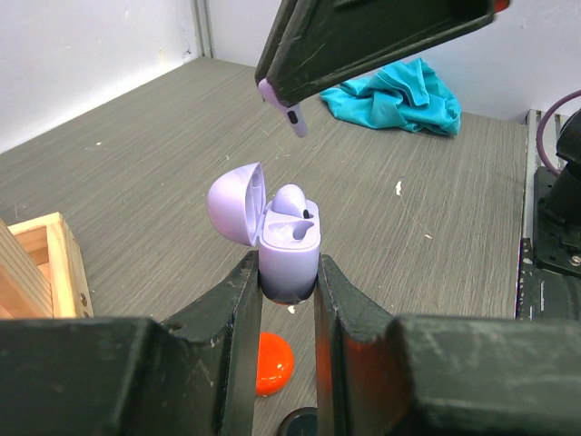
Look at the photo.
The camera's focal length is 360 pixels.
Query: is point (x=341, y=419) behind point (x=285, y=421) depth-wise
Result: No.
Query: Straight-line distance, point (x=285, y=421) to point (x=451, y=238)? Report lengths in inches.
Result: 10.8
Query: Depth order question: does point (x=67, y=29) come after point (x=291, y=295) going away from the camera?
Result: Yes.
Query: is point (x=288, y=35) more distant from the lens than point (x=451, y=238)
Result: No.
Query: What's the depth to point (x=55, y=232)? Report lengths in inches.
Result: 13.2
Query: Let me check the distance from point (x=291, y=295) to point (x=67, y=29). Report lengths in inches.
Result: 27.2
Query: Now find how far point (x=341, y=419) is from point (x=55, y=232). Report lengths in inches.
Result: 13.9
